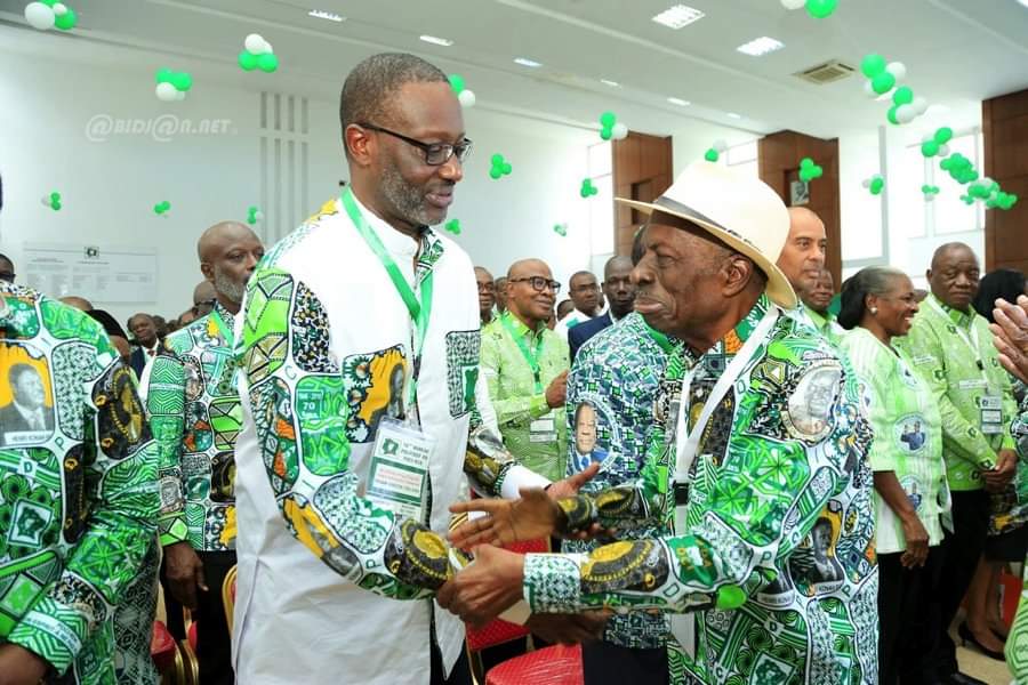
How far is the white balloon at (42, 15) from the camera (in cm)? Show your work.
Edge pixels: (24, 15), (55, 15)
Actual span ~ 27.2 cm
Span in pixels = 55 - 24 = 31 px
Focal length ~ 800 px
Depth = focal length * actual span / span in pixels = 800 * 27.2 / 31 = 701.9 cm
